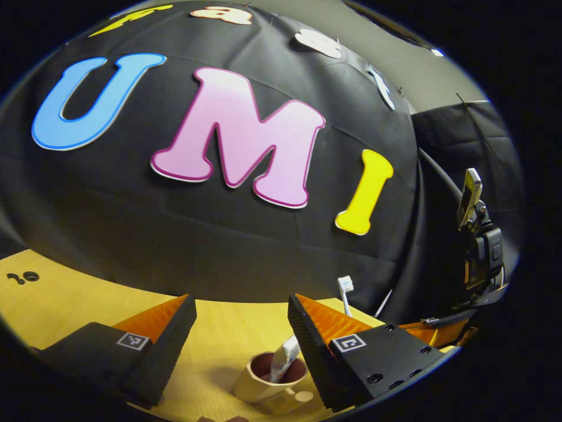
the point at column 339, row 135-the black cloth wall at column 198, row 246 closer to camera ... black cloth wall at column 198, row 246
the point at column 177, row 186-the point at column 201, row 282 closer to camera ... point at column 177, row 186
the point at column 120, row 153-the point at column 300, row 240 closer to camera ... point at column 120, row 153
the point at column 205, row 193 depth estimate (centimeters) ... 34.9
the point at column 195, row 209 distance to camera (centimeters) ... 34.5
